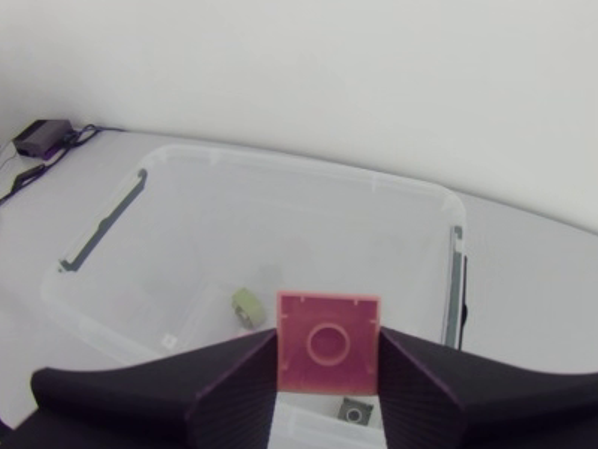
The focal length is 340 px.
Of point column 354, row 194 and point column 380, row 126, point column 380, row 126 is lower.
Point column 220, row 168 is 164 millimeters above the table.
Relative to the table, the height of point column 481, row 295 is 0 millimeters.
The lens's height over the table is 334 millimeters.
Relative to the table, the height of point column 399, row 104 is 122 millimeters.
